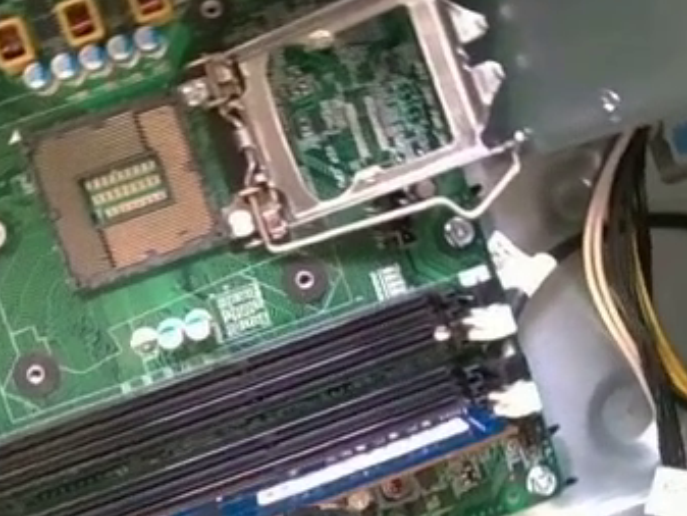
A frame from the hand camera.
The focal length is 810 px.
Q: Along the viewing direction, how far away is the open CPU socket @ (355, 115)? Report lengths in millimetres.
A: 216 mm
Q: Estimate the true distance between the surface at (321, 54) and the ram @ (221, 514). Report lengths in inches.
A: 4.7 in
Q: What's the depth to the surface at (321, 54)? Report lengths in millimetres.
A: 214 mm
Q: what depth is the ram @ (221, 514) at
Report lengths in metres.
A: 0.189 m
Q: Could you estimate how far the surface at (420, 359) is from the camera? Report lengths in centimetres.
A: 21.5 cm
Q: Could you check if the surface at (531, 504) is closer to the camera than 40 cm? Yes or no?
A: yes
